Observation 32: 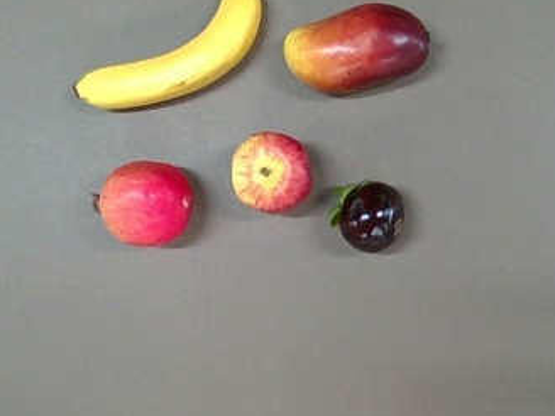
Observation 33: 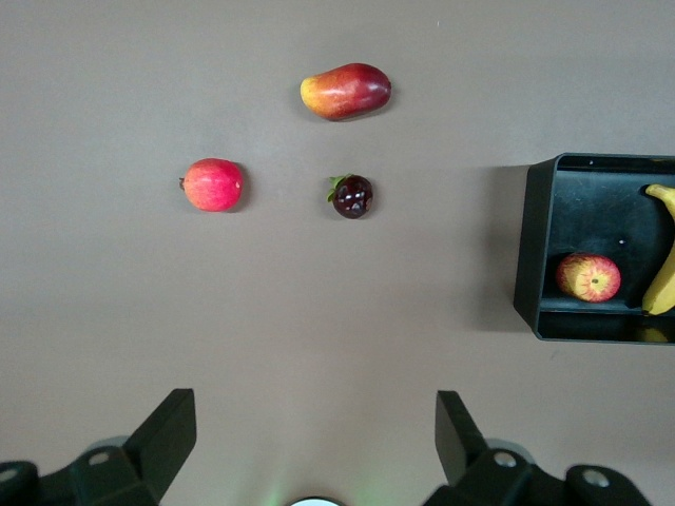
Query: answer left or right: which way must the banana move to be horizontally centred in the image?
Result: left
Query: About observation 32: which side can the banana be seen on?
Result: left
